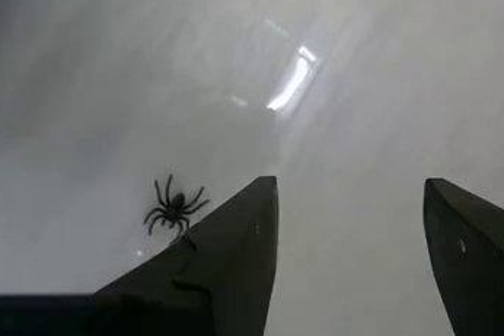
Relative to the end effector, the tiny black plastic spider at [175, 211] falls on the left.
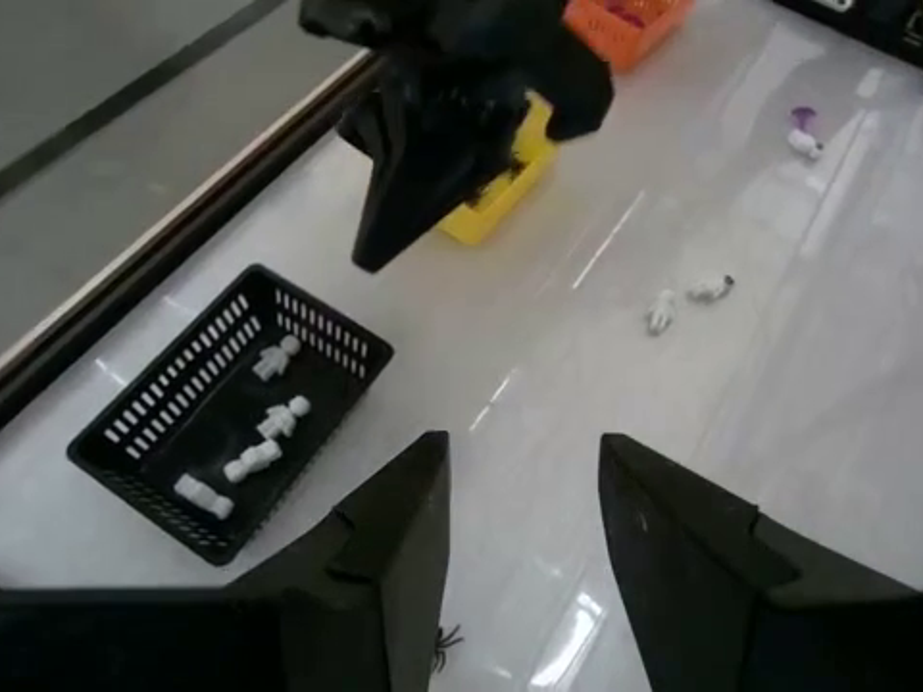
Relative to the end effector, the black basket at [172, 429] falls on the left.
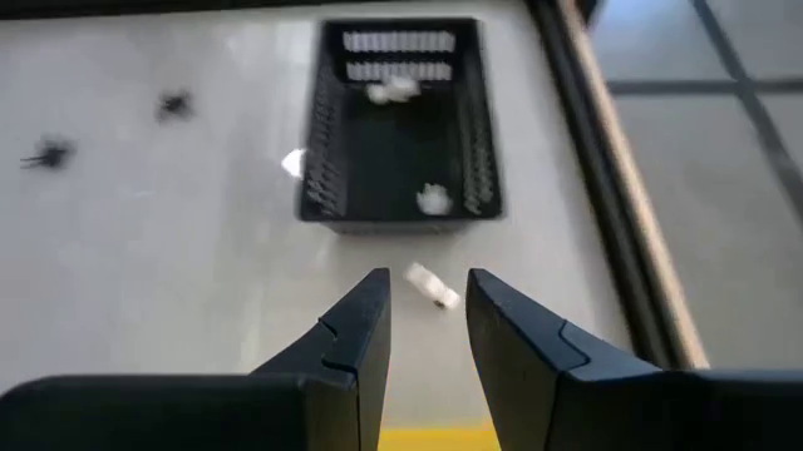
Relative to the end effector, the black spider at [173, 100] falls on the left.
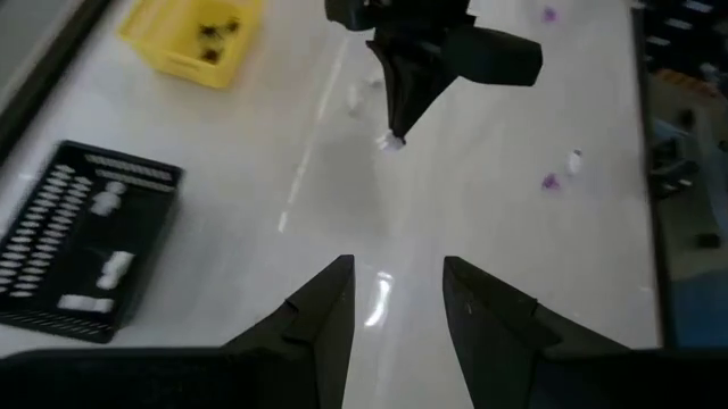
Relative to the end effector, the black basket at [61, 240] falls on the left.
